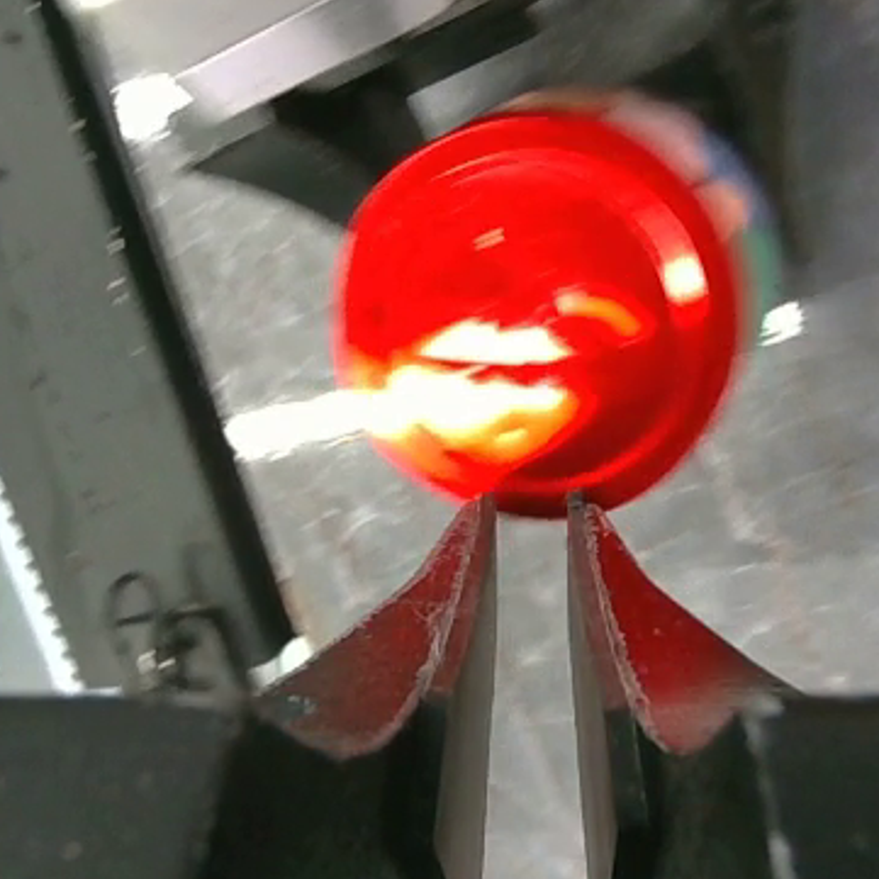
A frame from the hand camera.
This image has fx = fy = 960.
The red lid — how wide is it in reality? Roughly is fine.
0.06 metres
